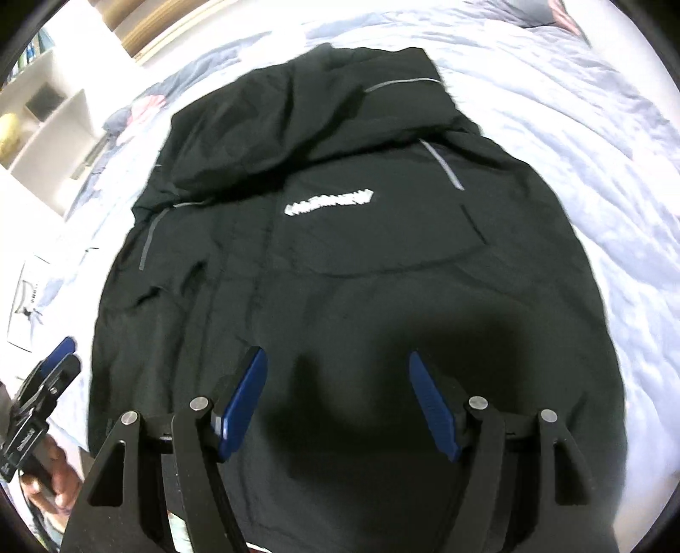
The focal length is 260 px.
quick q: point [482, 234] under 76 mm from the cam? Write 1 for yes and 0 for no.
0
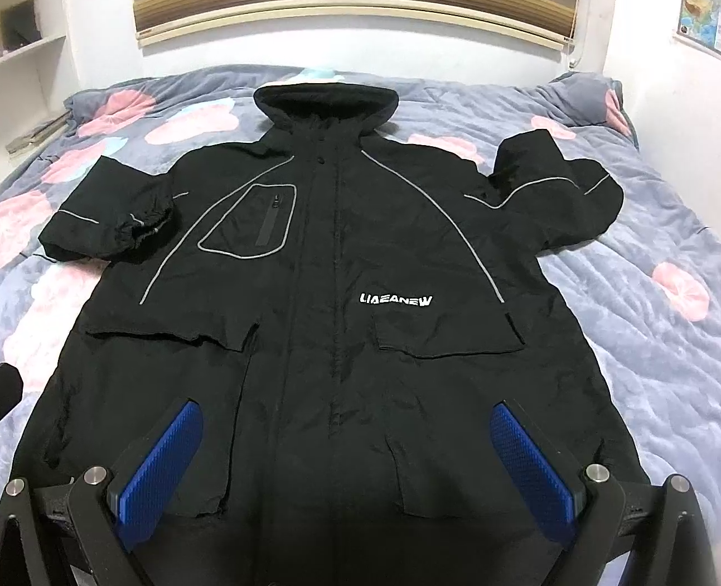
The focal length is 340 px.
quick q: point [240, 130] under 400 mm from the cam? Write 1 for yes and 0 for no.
0
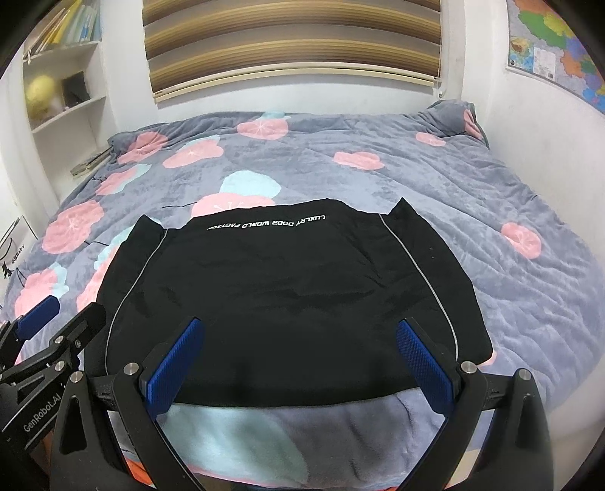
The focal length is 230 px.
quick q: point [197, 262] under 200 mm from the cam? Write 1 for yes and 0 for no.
0
